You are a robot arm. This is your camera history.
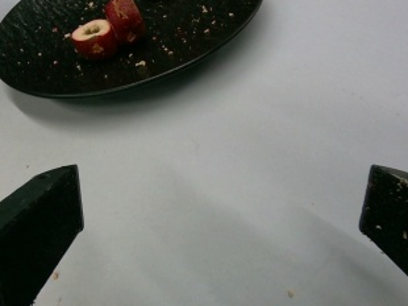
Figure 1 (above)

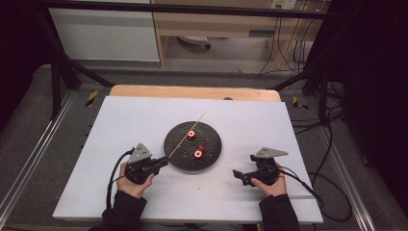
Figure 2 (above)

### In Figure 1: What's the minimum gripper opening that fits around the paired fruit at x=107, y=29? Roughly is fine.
Approx. 1 in

